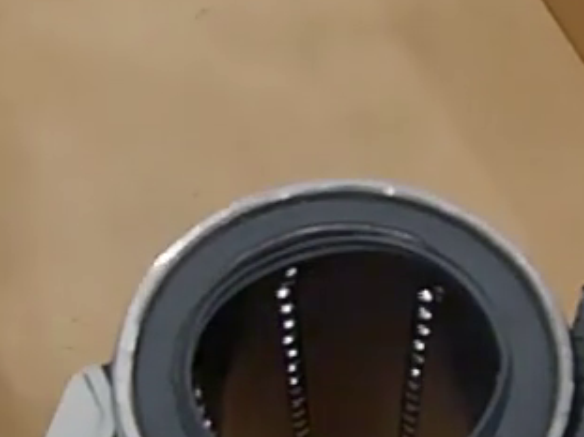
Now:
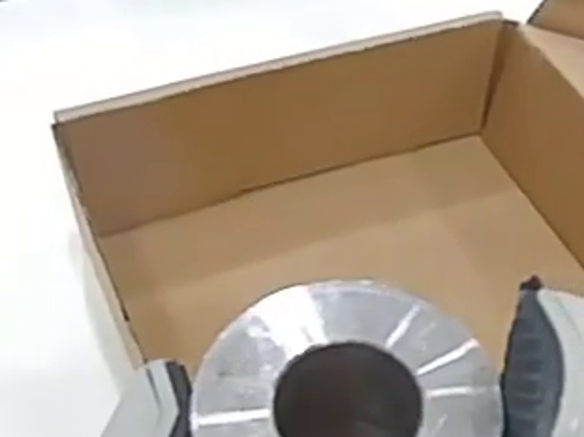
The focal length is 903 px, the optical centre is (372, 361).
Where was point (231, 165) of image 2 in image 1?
out of view
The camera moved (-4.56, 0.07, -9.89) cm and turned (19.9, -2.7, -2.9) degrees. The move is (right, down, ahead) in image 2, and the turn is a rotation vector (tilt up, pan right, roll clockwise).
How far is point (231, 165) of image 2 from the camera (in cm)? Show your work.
Match in image 1: out of view, so can't triangulate
Estimated depth ~ 39.9 cm
